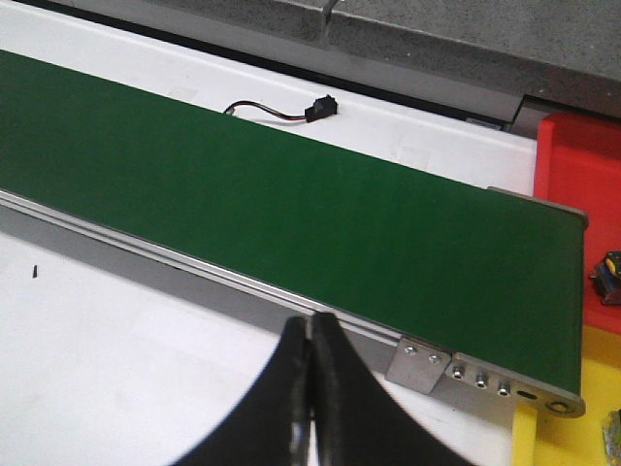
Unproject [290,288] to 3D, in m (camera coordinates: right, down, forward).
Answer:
(-0.011, 0.046, 0.325)

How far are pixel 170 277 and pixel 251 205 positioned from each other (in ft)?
0.336

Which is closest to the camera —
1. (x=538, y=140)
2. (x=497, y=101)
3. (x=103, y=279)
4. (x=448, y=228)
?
(x=448, y=228)

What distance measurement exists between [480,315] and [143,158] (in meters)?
0.286

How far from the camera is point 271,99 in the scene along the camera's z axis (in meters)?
0.564

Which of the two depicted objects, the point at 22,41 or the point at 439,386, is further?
the point at 22,41

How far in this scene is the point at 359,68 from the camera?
0.560 metres

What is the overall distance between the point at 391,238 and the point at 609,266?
182mm

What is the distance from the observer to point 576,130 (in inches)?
19.84

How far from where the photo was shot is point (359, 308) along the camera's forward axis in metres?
0.318

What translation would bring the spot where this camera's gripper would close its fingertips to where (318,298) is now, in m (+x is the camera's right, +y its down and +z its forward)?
(0.005, 0.020, 0.205)

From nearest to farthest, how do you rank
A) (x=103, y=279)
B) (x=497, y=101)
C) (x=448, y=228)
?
(x=448, y=228)
(x=103, y=279)
(x=497, y=101)

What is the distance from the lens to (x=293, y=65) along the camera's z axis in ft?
1.948

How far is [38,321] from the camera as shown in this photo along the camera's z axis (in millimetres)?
378

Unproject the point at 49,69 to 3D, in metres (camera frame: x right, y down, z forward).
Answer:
(-0.250, -0.148, 0.468)

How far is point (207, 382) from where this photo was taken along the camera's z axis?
35.3cm

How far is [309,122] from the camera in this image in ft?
1.777

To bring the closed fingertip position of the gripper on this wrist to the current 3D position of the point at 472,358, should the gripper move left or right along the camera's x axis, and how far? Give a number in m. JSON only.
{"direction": "right", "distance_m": 0.099}

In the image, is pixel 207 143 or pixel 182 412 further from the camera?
pixel 207 143

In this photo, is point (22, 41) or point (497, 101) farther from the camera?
point (22, 41)

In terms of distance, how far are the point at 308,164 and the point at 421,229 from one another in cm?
10.8

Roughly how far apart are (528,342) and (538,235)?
0.299ft

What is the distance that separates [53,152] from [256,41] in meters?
0.288

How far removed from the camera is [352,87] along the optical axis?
0.583 m

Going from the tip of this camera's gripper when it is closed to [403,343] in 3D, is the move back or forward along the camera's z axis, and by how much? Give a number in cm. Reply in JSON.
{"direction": "forward", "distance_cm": 19.5}

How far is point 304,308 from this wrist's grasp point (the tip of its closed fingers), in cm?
21.2

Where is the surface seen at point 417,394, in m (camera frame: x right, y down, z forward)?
(0.081, 0.127, 0.354)
